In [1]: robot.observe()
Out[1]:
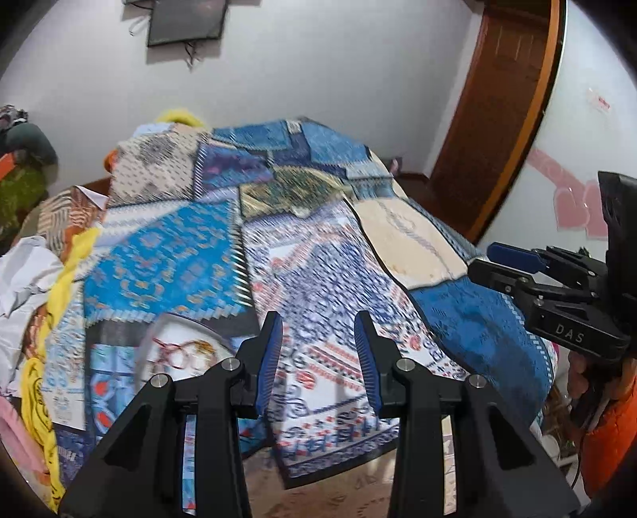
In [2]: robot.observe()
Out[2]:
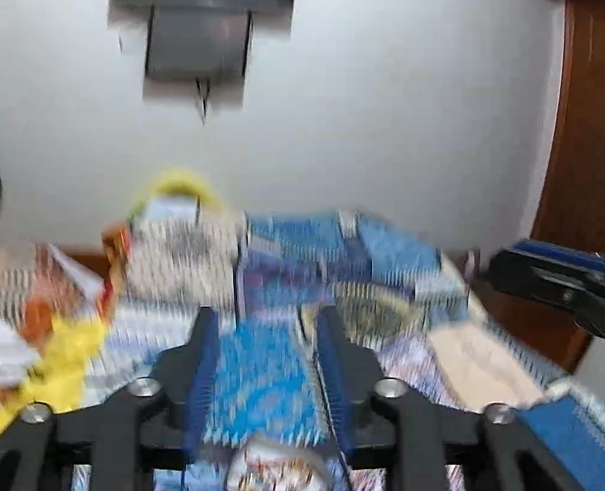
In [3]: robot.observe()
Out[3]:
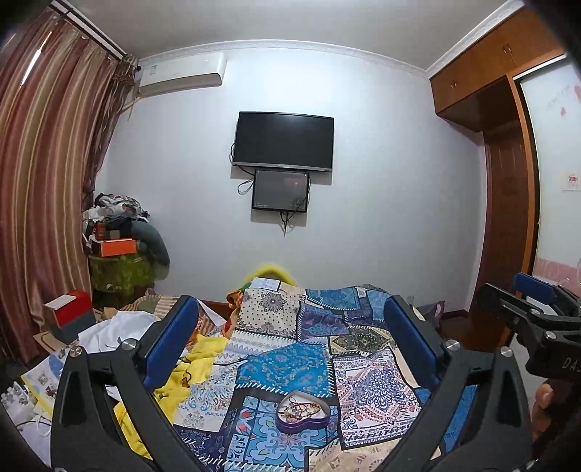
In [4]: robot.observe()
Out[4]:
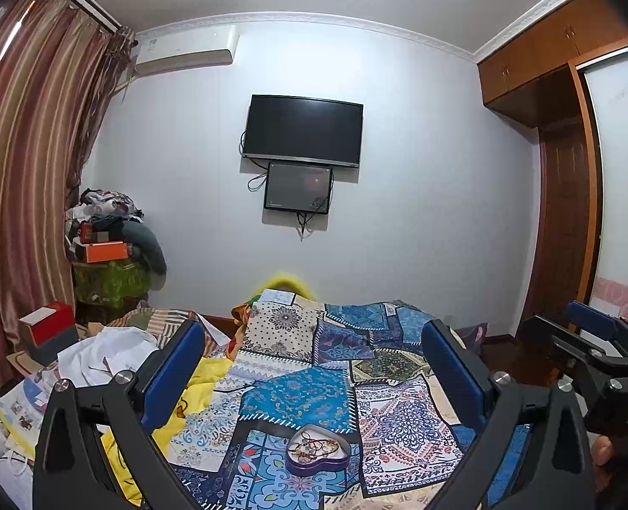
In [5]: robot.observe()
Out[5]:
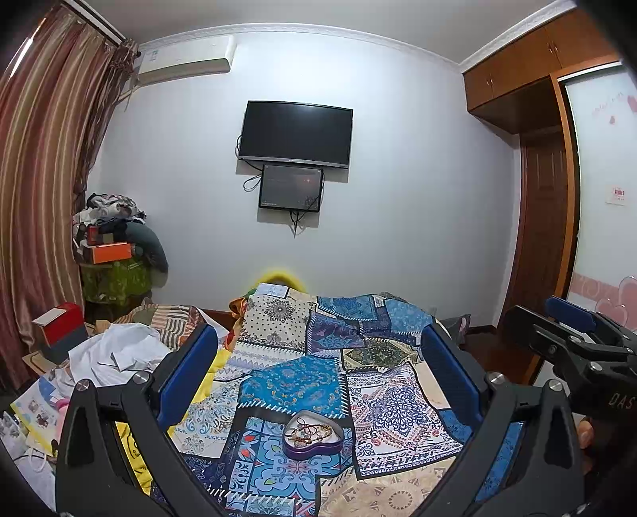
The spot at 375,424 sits 33.5 centimeters from the camera.
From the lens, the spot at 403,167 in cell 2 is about 176.6 centimeters away.
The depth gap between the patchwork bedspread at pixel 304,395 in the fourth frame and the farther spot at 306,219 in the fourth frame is 116.7 centimeters.
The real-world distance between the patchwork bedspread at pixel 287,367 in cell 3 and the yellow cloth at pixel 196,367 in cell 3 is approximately 25.0 centimeters.
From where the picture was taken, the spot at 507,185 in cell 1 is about 92.2 centimeters away.
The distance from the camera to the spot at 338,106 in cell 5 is 152.3 centimeters.
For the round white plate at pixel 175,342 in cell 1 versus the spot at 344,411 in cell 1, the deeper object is the round white plate at pixel 175,342 in cell 1.
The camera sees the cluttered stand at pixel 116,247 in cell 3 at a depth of 116.1 centimeters.
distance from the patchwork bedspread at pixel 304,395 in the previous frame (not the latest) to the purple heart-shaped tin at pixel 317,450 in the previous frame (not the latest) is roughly 16.6 centimeters
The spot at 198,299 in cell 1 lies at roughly 24.7 centimeters from the camera.
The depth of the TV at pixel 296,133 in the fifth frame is 146.7 centimeters.
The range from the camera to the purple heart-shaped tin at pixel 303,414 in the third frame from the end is 30.6 centimeters.
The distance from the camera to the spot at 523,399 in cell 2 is 40.5 centimeters.
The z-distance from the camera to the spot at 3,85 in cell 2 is 109.1 centimeters.
